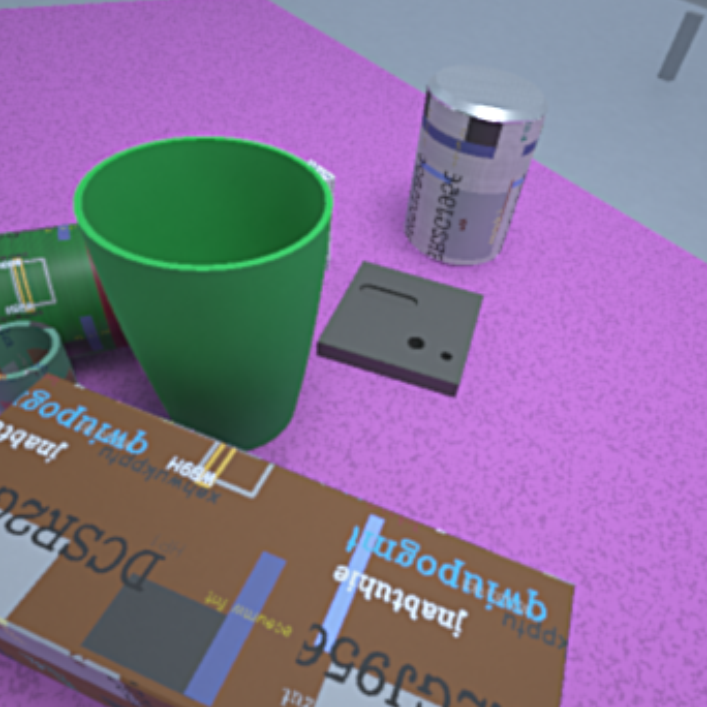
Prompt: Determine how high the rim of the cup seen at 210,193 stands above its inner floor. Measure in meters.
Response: 0.117 metres

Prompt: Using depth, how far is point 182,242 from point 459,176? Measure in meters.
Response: 0.169 metres

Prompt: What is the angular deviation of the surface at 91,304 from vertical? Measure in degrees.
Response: 25°

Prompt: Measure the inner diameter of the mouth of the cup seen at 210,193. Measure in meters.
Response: 0.081 metres

